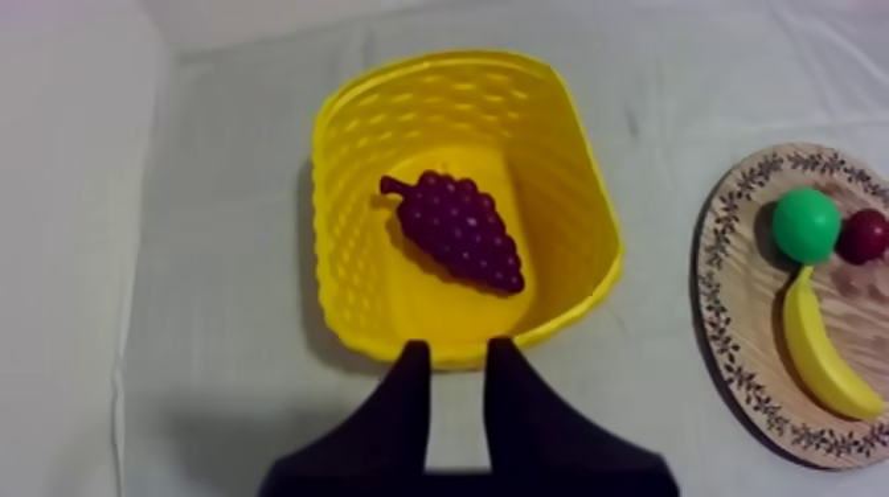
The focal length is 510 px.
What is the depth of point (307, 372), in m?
0.408
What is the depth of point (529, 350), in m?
0.400
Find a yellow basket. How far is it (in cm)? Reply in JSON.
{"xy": [347, 265], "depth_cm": 37.2}
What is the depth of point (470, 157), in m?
0.467
